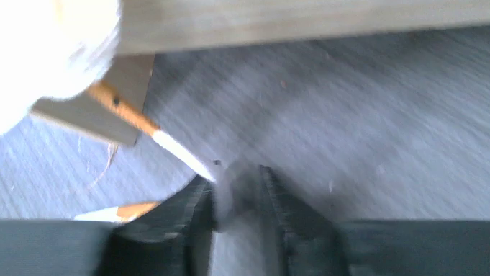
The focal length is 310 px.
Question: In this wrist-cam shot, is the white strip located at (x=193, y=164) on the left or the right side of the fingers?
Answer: left

